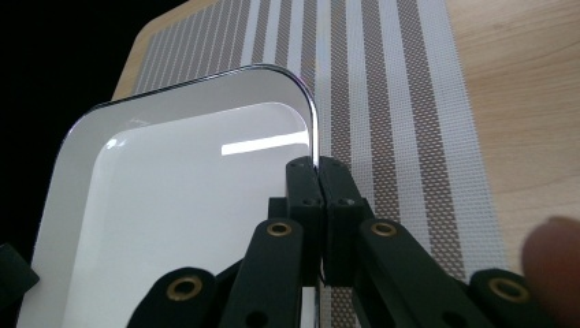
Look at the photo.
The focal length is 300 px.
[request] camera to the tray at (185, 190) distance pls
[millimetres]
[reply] Approx. 148 millimetres
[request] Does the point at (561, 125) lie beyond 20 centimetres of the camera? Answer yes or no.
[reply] No
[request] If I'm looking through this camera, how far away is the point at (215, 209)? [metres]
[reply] Approx. 0.14 metres
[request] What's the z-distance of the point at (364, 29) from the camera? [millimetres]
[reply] Approx. 193 millimetres
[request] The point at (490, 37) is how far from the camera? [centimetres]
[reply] Approx. 15 centimetres
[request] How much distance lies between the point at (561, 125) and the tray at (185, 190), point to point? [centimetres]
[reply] Approx. 17 centimetres
